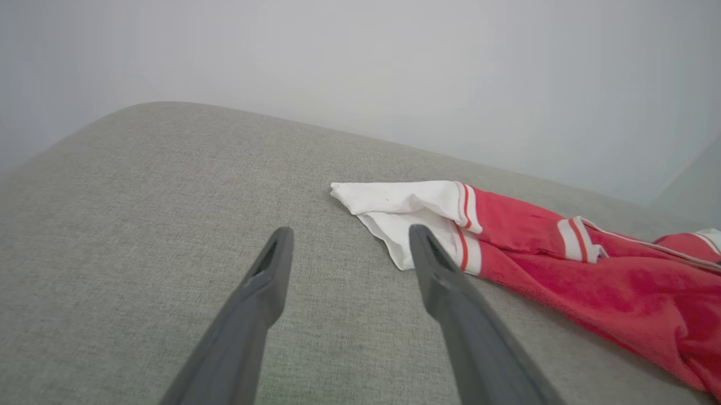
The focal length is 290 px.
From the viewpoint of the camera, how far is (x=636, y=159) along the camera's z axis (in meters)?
0.58

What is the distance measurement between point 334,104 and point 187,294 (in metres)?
0.40

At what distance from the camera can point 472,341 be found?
0.07m

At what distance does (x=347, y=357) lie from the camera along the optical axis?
6.50 inches

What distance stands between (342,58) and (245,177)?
11.28 inches

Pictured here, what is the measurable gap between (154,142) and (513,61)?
0.52 meters

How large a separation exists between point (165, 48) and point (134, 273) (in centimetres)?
42.8

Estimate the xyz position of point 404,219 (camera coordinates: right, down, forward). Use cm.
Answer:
(3.6, 1.4, 24.6)

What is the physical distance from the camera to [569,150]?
56.4 centimetres

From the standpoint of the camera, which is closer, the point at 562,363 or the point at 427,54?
the point at 562,363

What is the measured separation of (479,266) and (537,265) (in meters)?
0.04

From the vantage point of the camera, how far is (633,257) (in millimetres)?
217

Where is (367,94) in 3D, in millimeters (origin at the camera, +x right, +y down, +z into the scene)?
(11, -182, 485)

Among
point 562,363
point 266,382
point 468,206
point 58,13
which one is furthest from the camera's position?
point 58,13

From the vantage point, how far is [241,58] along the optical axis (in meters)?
0.45

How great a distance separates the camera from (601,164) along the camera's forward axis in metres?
0.59

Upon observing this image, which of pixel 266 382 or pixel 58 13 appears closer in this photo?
pixel 266 382

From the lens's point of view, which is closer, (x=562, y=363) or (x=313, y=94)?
(x=562, y=363)

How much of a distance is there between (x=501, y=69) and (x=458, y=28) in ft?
0.33

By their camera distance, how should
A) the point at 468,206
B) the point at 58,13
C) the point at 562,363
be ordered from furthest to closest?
the point at 58,13, the point at 468,206, the point at 562,363

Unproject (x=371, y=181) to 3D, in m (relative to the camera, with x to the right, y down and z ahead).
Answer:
(0.011, -0.022, 0.302)

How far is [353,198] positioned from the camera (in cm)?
25.2

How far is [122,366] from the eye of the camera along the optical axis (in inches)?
5.42
